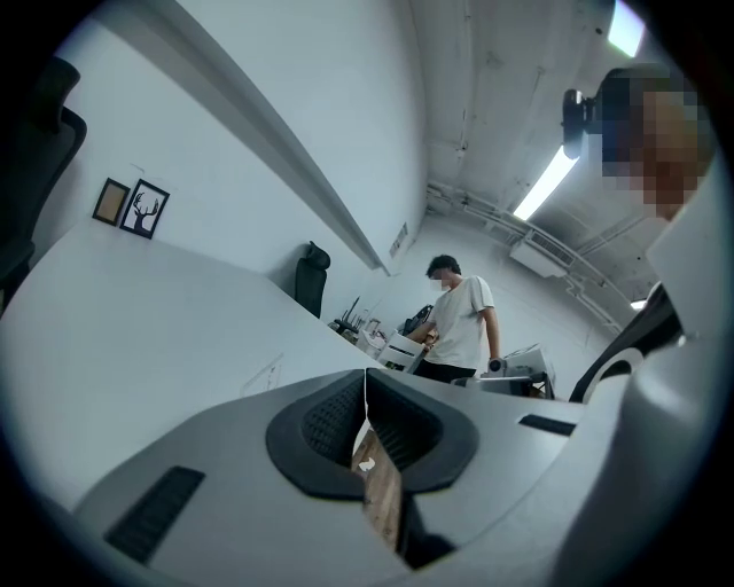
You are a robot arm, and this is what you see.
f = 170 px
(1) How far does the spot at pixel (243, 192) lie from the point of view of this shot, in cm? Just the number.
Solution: 68
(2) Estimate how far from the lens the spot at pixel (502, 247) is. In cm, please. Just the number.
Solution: 261
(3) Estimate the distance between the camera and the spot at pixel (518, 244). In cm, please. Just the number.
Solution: 218
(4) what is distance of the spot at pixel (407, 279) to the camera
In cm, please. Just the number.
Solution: 304
